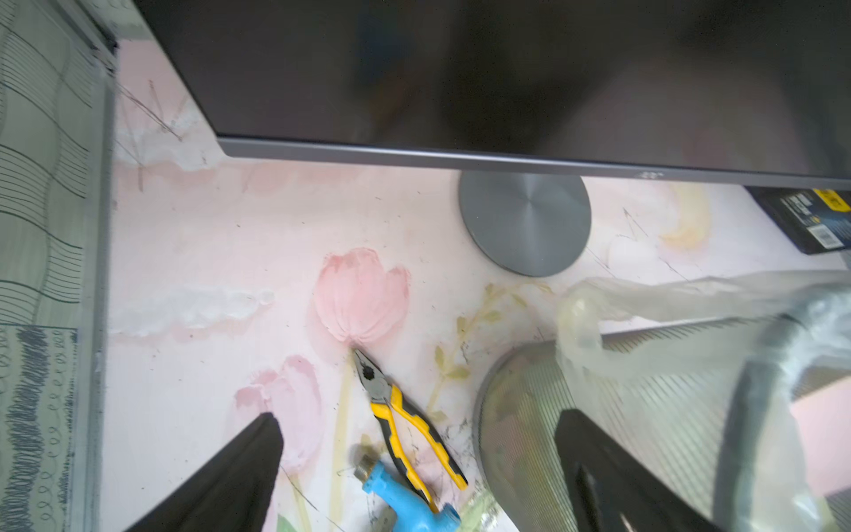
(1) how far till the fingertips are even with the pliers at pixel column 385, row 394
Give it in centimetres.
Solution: 15.7
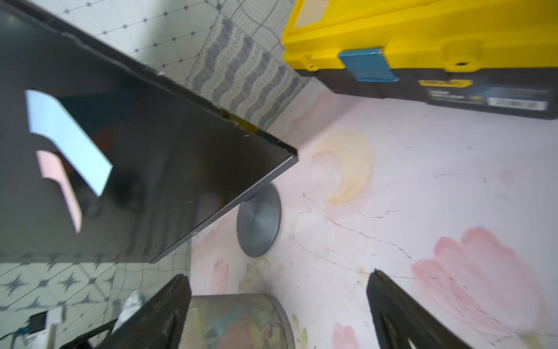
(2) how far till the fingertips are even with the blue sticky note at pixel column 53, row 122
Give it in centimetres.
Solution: 10.2
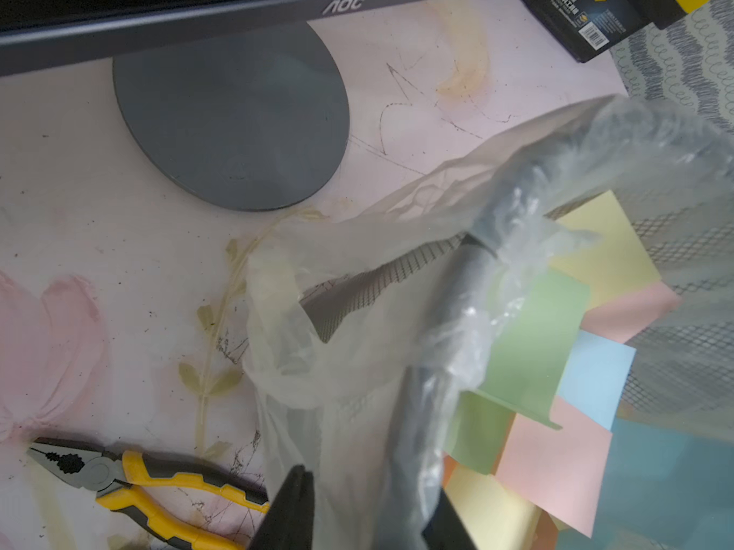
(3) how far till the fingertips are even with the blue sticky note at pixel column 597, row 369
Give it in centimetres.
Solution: 8.9
